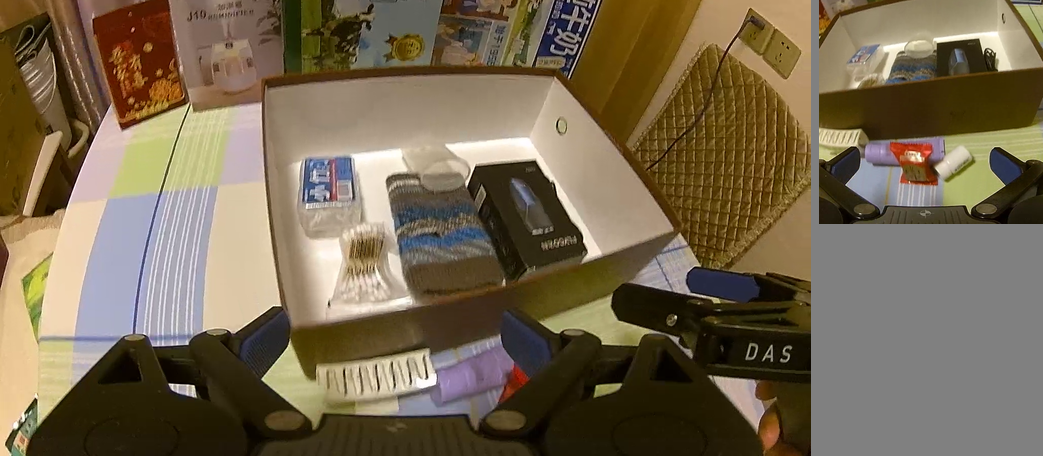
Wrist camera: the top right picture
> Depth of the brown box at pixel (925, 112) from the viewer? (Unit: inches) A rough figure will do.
about 10 in
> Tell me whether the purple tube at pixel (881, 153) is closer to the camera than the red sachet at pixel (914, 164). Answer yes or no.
no
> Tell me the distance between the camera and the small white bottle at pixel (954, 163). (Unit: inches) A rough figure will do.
about 10 in
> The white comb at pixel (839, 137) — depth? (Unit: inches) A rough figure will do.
about 11 in
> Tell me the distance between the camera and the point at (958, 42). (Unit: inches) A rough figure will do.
about 14 in
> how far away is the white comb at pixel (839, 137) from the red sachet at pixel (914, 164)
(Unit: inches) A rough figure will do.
about 5 in
